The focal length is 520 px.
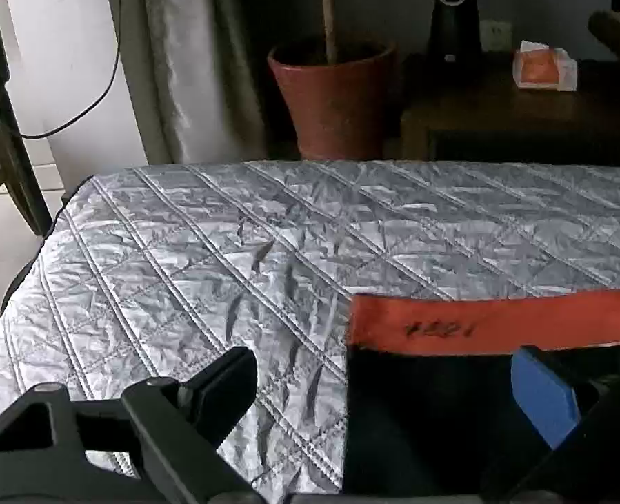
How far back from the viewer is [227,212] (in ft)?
1.51

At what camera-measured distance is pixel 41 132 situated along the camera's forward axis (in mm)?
999

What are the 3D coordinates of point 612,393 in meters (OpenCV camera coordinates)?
(0.059, 0.029, 0.086)

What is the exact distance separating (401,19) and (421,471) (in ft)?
3.61

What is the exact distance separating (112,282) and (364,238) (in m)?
0.21

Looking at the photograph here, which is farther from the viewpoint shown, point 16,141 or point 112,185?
point 16,141

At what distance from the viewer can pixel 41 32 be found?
85.2 centimetres

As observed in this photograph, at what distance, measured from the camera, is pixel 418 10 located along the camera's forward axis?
1.09 meters

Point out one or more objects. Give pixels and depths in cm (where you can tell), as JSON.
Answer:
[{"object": "dark cabinet", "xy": [527, 112], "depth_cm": 83.7}, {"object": "black garment", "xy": [430, 429], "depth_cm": 27.0}, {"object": "grey quilted bed", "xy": [252, 264], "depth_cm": 40.4}, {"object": "potted plant", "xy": [330, 91], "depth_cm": 84.8}, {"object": "orange-red band", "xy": [527, 326]}]

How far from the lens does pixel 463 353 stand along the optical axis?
306 mm

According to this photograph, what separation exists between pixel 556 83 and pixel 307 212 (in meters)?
0.71

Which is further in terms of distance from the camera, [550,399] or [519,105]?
[519,105]

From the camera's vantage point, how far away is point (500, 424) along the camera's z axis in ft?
0.86

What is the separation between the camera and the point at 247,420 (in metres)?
0.29

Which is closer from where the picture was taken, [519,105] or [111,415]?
[111,415]

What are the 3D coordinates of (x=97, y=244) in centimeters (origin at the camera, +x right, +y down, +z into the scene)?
(-19.8, -0.6, 45.1)

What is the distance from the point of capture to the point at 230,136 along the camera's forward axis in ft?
3.26

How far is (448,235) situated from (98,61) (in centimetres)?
78.4
